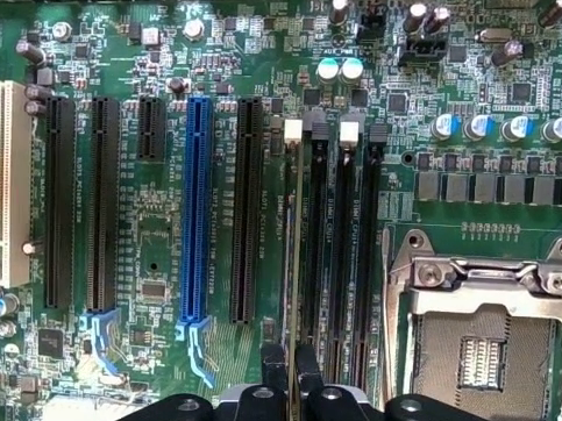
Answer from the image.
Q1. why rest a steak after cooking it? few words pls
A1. so it keeps its juices when cut

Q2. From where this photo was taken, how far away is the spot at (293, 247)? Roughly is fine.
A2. The camera is 0.18 metres from the spot at (293, 247).

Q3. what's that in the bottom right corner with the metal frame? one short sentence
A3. It's a CPU socket.

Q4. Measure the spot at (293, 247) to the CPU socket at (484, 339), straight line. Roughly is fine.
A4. I'd say 0.08 metres.

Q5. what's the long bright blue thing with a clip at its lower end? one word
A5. slot

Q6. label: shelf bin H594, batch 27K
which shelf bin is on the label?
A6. bin H594

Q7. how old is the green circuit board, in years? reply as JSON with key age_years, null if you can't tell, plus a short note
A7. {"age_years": null, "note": "can't tell the board's age from the photo"}

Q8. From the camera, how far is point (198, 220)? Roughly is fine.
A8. Roughly 0.18 metres from the viewpoint.

